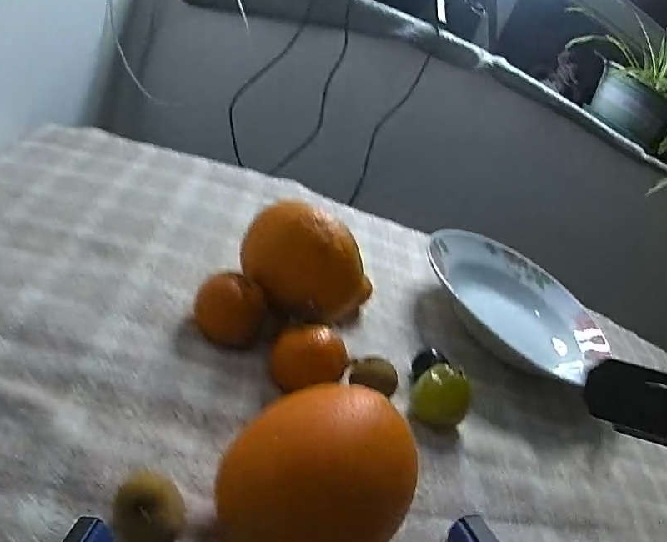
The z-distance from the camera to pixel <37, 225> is 287 mm.
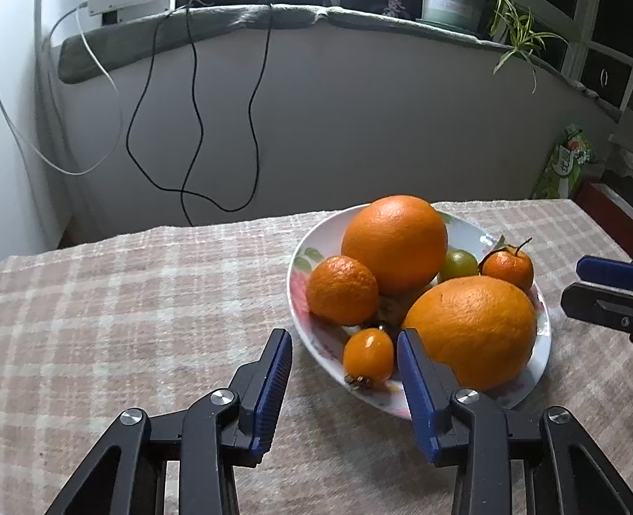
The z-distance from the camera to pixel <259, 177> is 554 mm.
